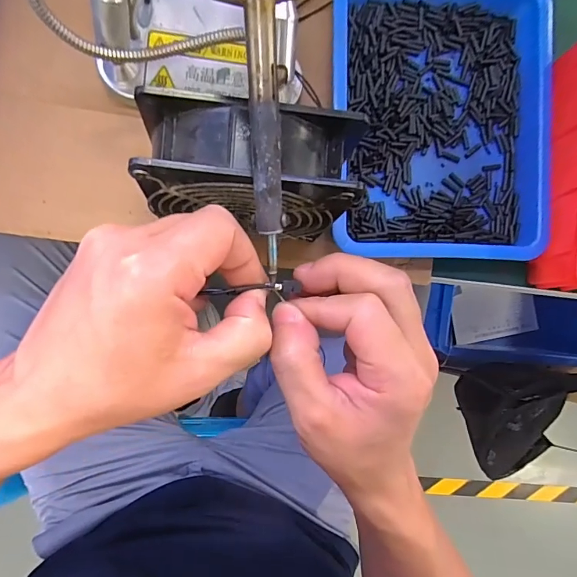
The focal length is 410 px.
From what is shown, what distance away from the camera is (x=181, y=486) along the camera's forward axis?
415 mm

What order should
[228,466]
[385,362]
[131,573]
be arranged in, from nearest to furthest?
[385,362] < [131,573] < [228,466]

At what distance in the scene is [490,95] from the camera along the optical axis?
0.356m

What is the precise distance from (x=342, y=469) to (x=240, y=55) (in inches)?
11.63

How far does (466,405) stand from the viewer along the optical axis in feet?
2.150

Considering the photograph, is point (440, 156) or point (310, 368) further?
point (440, 156)

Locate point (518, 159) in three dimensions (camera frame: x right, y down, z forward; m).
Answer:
(0.185, -0.102, 0.356)

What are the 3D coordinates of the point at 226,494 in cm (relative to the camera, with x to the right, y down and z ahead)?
(-6.5, 21.7, 41.0)

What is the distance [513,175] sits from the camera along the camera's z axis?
1.172 ft

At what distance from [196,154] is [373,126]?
17.4 centimetres

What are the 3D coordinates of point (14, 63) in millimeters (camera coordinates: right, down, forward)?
(-203, -165, 311)

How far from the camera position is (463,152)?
13.94 inches

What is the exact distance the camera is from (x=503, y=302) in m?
1.049

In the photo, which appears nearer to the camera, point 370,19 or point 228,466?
point 370,19

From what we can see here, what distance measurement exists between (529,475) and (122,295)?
147.2 cm

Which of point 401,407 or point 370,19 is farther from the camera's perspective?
point 370,19

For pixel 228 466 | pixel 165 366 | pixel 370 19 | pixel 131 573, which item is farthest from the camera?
pixel 228 466

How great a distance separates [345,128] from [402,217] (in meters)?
0.129

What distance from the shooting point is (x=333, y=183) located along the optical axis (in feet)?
0.722

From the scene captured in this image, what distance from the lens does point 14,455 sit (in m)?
0.164

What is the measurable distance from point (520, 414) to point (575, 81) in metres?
0.420

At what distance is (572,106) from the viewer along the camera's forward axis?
0.333m

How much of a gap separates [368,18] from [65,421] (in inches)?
13.76
